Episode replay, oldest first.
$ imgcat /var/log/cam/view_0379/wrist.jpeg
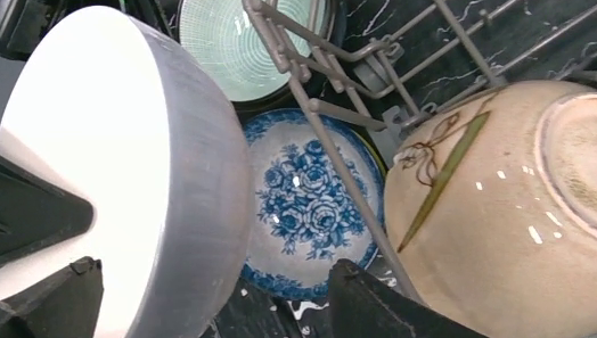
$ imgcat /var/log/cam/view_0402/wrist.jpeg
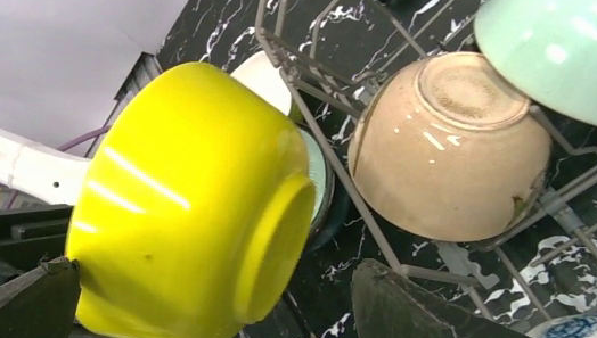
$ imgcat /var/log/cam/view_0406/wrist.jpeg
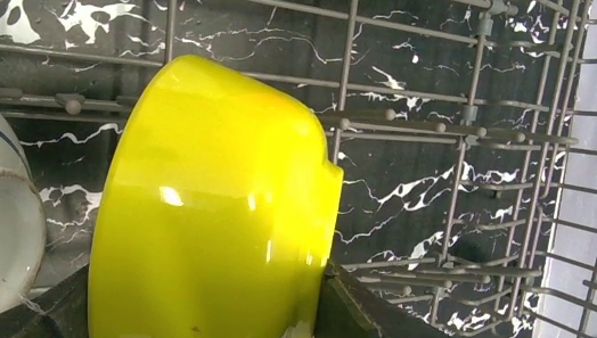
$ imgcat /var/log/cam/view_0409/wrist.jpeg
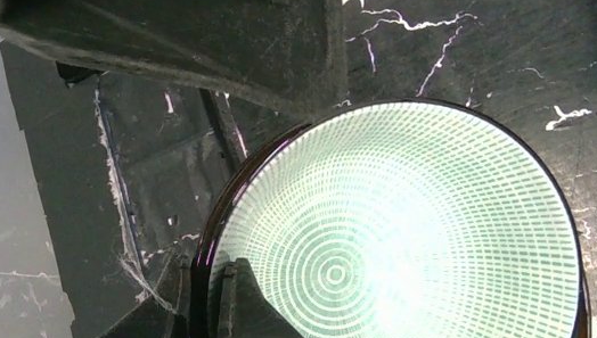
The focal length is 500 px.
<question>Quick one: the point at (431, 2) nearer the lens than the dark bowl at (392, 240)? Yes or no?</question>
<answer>no</answer>
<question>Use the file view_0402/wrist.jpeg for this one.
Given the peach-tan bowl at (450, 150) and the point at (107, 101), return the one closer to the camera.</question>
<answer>The peach-tan bowl at (450, 150) is in front.</answer>
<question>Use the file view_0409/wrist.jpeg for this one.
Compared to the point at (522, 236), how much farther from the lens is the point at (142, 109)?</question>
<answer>11.5 cm farther.</answer>
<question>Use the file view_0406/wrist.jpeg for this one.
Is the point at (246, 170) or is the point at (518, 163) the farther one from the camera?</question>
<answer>That's the point at (518, 163).</answer>
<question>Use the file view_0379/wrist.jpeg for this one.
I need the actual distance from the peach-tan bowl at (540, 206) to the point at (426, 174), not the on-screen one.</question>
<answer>approx 4.3 cm</answer>
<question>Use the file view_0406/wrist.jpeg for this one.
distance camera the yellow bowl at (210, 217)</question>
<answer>The yellow bowl at (210, 217) sits about 11.0 cm away.</answer>
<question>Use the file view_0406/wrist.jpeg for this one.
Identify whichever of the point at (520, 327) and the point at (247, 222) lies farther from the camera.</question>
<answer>The point at (520, 327) sits farther back.</answer>
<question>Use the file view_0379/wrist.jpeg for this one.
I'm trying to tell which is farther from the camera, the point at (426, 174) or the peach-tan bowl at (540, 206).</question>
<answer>the point at (426, 174)</answer>
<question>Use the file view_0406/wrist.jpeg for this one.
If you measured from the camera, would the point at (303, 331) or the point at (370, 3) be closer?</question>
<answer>The point at (303, 331) is closest.</answer>
